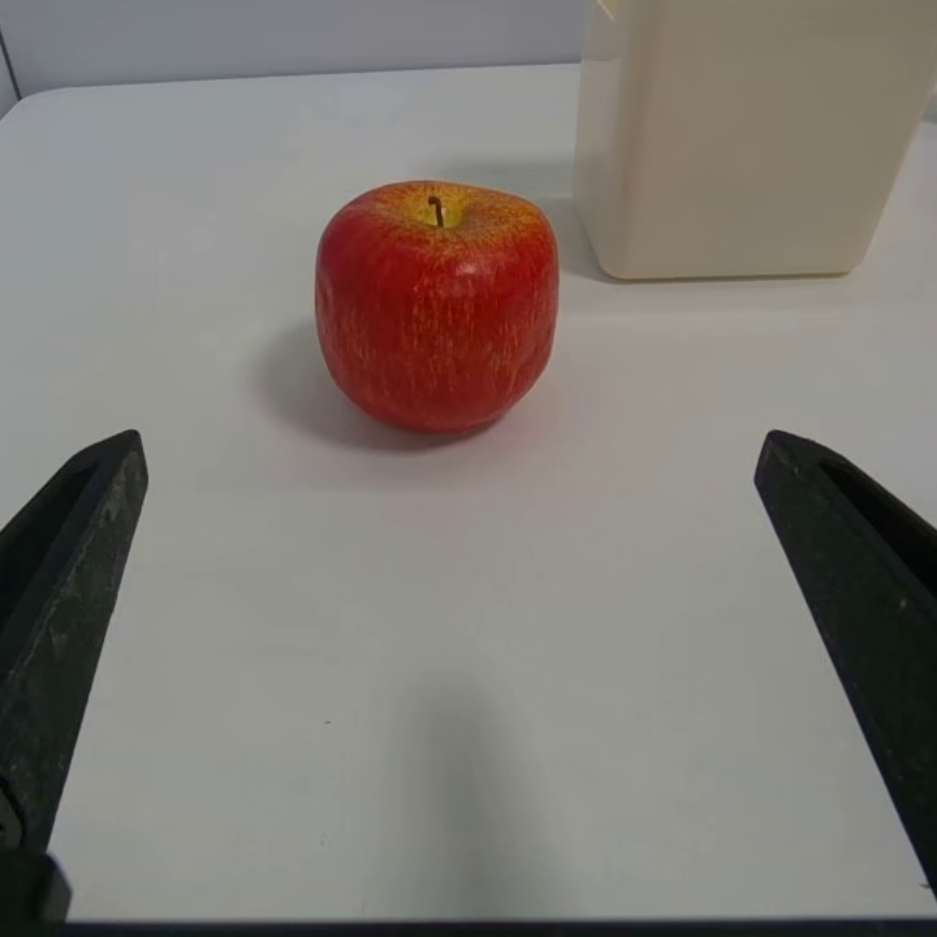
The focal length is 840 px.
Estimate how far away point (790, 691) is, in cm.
19.6
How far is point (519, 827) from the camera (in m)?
0.174
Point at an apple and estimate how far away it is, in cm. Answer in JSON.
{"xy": [439, 306], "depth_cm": 22.6}
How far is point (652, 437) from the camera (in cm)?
26.9
